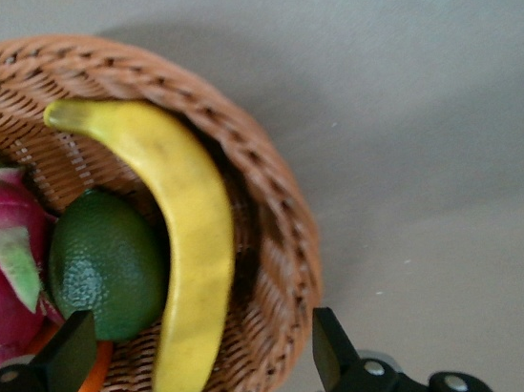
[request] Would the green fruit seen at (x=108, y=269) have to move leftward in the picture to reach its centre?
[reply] no
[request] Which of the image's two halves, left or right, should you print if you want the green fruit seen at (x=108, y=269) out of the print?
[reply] right
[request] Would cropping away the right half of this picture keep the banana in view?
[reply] yes
